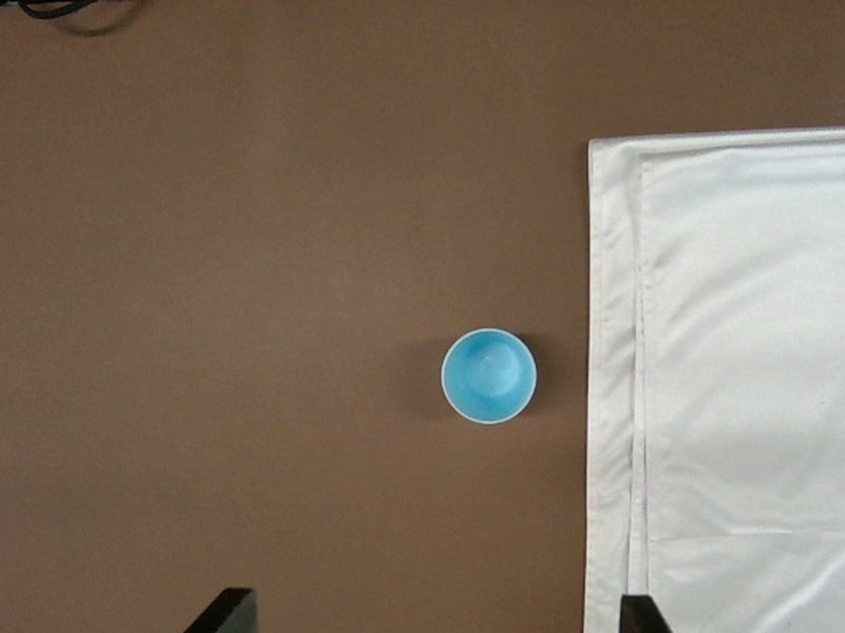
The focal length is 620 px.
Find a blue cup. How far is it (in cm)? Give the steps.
Pixel: (490, 370)
Edges: (442, 376), (536, 376)
Apparent size = 536 - 442 = 94 px
True size ≈ 8.3 cm
Depth = focal length * true size / apparent size = 620 * 8.3 / 94 = 54.7 cm
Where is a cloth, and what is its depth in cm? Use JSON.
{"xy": [786, 413], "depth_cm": 56.7}
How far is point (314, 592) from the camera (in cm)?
61.1
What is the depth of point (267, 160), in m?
0.58
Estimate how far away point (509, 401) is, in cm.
56.2
